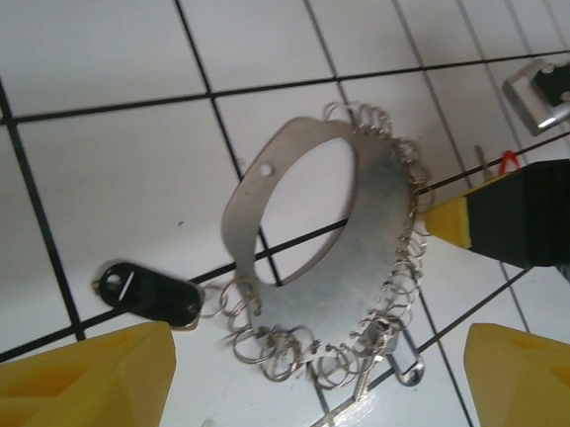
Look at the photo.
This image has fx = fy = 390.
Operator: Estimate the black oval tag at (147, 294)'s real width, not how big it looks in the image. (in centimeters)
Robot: ~2.2 centimeters.
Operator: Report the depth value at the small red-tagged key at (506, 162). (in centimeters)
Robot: ~36.8 centimeters.
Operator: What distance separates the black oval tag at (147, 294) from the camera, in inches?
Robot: ~7.3 inches.
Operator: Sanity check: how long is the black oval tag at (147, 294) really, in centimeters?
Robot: ~5.0 centimeters.
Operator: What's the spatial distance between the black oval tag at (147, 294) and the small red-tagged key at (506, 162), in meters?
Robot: ~0.328 meters.
